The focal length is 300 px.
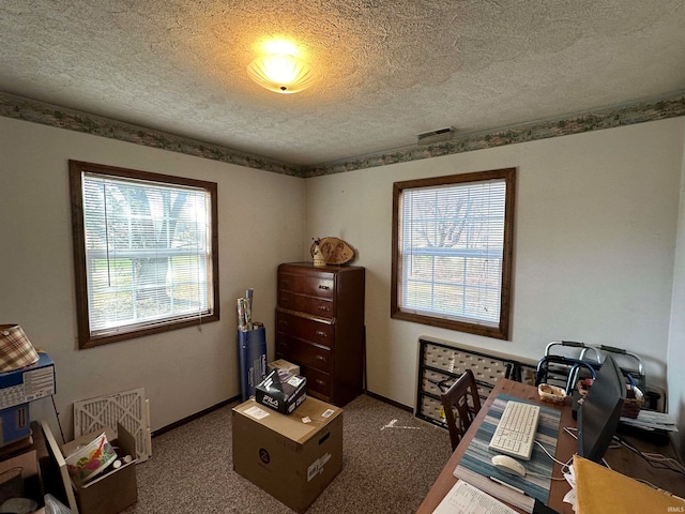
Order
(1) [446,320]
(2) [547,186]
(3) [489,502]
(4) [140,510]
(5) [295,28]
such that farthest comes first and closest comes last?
(1) [446,320]
(2) [547,186]
(4) [140,510]
(5) [295,28]
(3) [489,502]

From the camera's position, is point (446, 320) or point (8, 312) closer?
point (8, 312)

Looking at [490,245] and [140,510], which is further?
[490,245]

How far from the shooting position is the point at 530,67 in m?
1.50

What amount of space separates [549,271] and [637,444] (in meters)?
1.16

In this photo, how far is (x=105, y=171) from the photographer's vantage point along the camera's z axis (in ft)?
7.17

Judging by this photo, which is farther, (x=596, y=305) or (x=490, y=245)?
(x=490, y=245)

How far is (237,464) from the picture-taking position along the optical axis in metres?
2.08

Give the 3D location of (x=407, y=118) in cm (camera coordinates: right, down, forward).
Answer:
(46, -98, 215)

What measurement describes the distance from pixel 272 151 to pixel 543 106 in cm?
225

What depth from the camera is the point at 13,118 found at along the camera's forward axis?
6.04 ft

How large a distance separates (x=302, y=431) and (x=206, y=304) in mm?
1575

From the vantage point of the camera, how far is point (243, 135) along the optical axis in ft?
8.33

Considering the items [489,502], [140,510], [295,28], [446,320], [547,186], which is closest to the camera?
[489,502]

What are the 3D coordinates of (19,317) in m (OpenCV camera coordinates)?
(-2.02, 0.38, 1.90)

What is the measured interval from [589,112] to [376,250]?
191 centimetres

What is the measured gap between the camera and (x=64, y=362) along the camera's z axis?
208 cm

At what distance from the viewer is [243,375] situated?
116 inches

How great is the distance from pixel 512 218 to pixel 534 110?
75 centimetres

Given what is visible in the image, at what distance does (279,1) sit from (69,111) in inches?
73.8

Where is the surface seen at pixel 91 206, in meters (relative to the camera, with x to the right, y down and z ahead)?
(-1.79, -0.36, 2.17)

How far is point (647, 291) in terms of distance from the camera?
1883 millimetres

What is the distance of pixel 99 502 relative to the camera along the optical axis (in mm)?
1718
